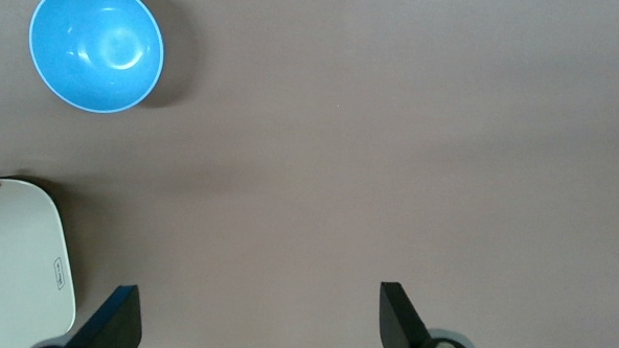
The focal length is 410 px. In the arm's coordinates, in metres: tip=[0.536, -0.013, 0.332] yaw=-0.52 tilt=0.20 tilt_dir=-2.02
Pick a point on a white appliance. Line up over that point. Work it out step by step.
White appliance: at (10, 282)
Going straight down, the gripper lands at: (274, 110)
Error right in the picture ~ -0.275 m
Error up in the picture ~ -0.148 m
Picture right, in the arm's axes = (cos(yaw), sin(yaw)) = (cos(-0.52), sin(-0.52)) = (0.868, -0.497)
Picture up, in the arm's axes = (-sin(yaw), cos(yaw)) = (0.497, 0.868)
Move = error right * picture right + error up * picture up = -0.275 * (0.868, -0.497) + (-0.148) * (0.497, 0.868) = (-0.312, 0.008) m
Goal = tip + move = (0.536, -0.013) + (-0.312, 0.008) = (0.224, -0.005) m
Distance to move = sqrt((-0.312)**2 + 0.008**2) = 0.312 m
Lined up already (within 0.02 m)? 0.312 >= 0.02, so no
